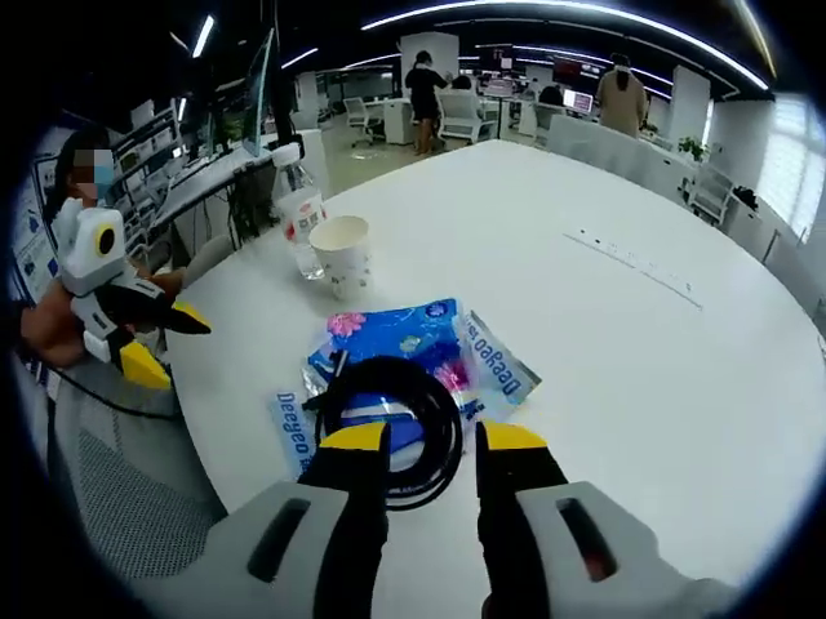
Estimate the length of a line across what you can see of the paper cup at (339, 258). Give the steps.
Physical span ≈ 4.9 cm
Edge pixels: (323, 265), (368, 247)
Span in the image = √((368 - 323)² + (265 - 247)²) = 48 px
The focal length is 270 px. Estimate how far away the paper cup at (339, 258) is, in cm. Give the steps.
Distance = focal length × physical span / span in the image = 270 × 4.9 / 48 = 27.6 cm
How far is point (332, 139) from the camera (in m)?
3.936
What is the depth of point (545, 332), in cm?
26.7
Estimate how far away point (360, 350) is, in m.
0.231
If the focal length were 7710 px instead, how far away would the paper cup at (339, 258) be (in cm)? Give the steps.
Distance = focal length × physical span / span in the image = 7710 × 4.9 / 48 = 787.1 cm
